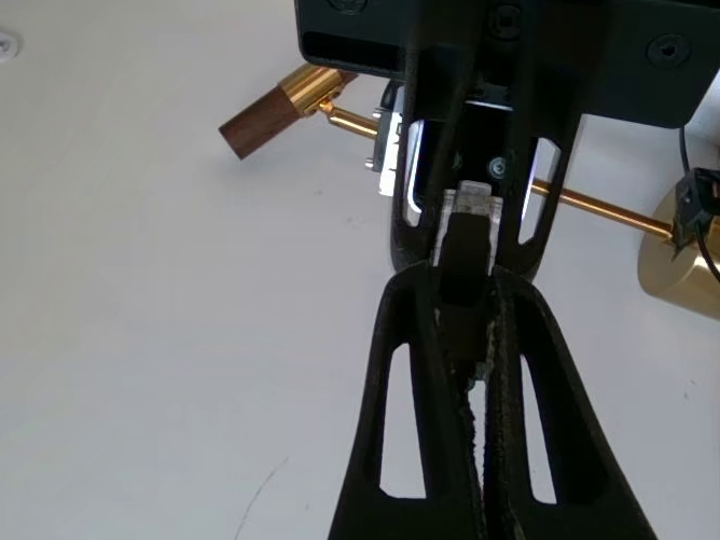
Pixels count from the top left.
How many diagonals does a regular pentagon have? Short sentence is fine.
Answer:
A regular pentagon has five diagonals.
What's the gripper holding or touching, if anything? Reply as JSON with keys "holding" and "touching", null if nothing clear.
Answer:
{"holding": null, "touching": null}
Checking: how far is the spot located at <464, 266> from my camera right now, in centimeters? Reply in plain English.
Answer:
Approximately 12.4 cm.
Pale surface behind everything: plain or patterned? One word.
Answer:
Plain
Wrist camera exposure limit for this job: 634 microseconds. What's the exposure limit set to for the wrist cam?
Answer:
634 microseconds
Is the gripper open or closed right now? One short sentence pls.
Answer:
The gripper is closed, or very nearly so, with its two fingers side by side.
